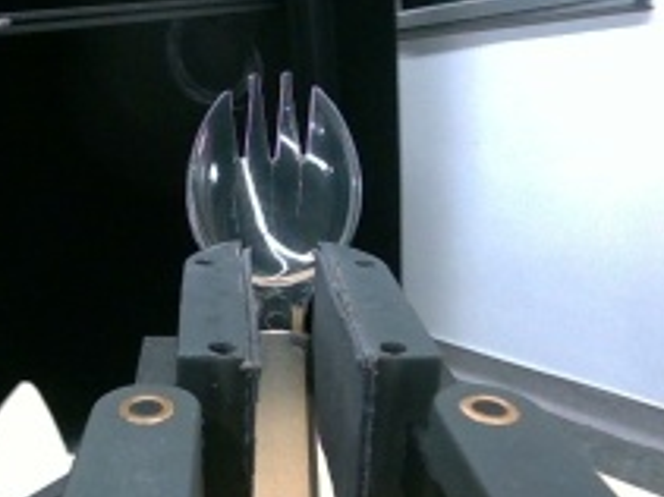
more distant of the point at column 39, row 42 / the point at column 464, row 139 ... point at column 464, row 139
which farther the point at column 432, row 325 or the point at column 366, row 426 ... point at column 432, row 325
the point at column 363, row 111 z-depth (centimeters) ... 158
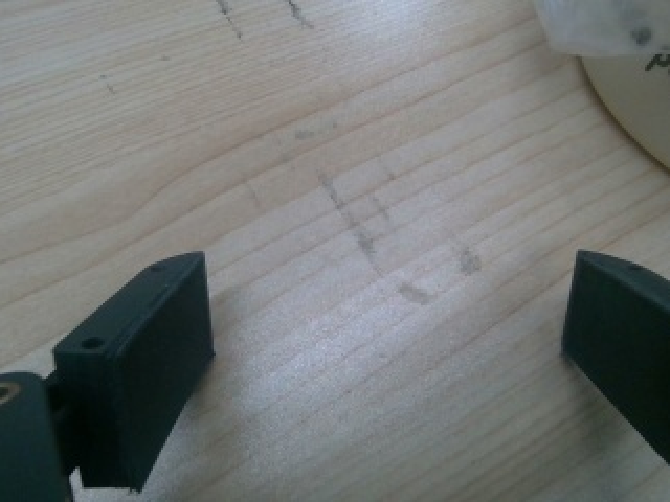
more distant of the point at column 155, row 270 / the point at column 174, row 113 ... point at column 174, row 113
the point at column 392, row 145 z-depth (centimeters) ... 13
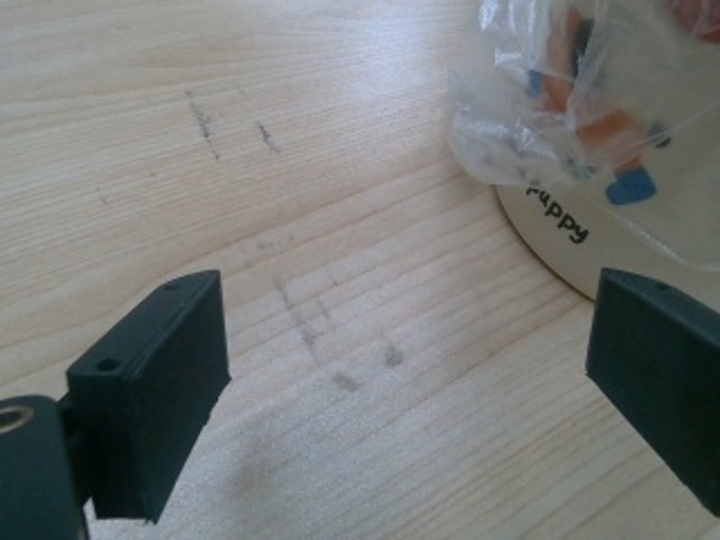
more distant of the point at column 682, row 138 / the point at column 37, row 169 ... point at column 37, row 169
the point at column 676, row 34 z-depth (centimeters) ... 9
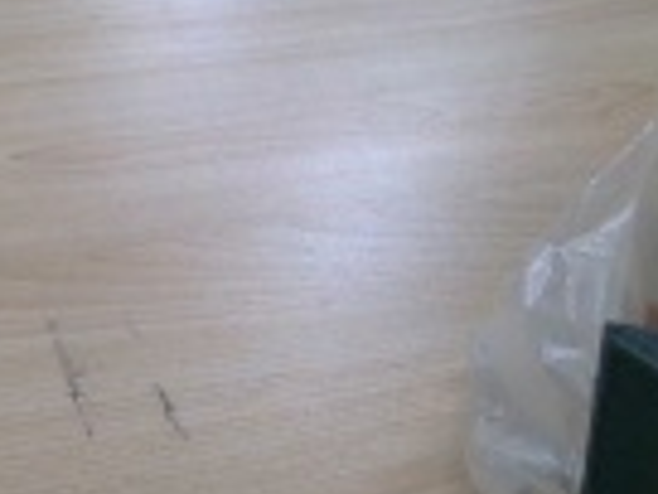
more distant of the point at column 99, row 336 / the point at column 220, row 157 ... point at column 220, row 157
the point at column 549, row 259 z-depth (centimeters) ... 23
